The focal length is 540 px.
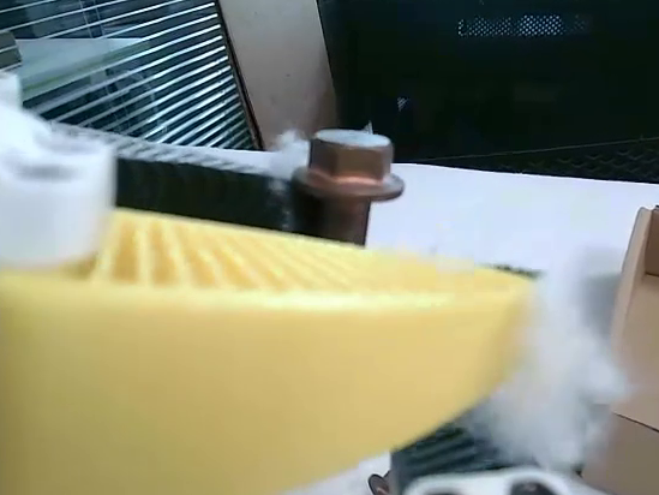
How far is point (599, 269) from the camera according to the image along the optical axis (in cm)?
31.4

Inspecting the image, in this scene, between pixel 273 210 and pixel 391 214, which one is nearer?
pixel 273 210

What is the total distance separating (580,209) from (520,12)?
41.4cm

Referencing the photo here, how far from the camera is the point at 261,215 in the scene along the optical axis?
0.346ft

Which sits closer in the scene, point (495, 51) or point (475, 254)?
point (475, 254)

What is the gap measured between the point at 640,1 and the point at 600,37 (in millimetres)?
56

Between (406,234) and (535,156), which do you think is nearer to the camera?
(406,234)

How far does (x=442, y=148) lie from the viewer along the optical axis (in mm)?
807

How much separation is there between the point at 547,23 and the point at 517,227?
0.44 m

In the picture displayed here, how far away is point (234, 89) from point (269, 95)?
9.3 cm

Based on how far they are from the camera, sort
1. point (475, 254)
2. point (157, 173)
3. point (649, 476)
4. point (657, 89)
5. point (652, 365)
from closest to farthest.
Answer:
point (157, 173), point (649, 476), point (652, 365), point (475, 254), point (657, 89)

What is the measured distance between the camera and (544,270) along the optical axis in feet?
1.04

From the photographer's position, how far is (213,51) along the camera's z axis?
3.898 ft

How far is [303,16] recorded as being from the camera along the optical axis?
1.37 metres

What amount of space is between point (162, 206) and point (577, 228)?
0.32 metres

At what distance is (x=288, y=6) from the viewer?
1310mm

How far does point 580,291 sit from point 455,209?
4.55 inches

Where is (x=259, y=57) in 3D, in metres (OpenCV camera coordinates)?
(-0.159, -0.437, 1.254)

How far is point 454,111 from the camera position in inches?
30.42

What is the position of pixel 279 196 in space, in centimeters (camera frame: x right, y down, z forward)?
(-1.0, -1.0, 10.8)

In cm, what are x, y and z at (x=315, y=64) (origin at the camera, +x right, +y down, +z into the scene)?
(-3.8, -49.0, 145.7)

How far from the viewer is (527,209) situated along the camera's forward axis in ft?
1.25

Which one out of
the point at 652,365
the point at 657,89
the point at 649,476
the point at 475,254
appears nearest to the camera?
the point at 649,476
